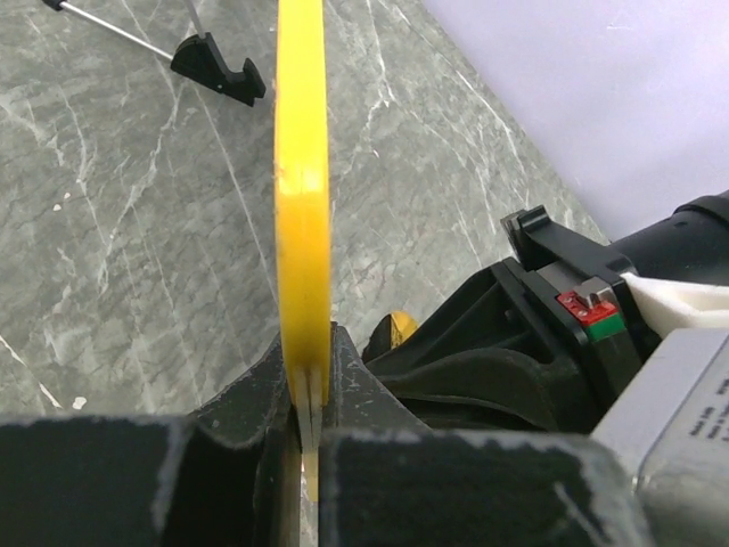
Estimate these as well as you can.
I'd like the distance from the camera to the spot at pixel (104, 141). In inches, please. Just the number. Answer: 12.9
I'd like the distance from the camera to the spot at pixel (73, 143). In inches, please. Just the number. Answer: 12.4
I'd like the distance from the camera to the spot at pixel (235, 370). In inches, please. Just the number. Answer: 12.5
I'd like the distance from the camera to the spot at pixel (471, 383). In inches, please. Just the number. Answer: 6.1
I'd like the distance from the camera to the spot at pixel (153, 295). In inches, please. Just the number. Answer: 12.1
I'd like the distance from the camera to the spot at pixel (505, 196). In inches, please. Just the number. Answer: 22.3
